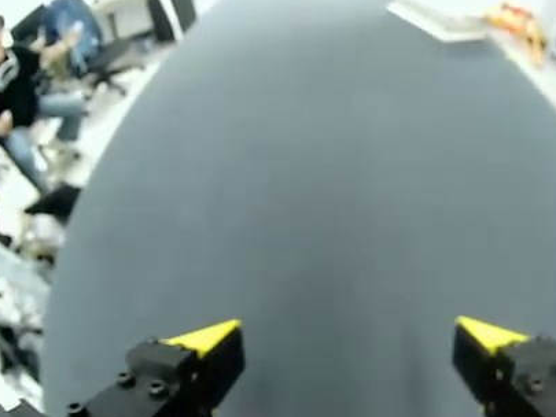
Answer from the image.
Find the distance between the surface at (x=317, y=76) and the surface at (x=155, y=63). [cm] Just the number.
253
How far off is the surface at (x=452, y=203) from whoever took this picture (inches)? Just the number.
9
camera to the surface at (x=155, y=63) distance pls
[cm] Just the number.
227
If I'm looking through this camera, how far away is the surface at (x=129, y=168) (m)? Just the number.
0.31
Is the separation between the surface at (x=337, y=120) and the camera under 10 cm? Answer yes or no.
no
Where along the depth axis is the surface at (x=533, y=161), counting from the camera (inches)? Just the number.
9
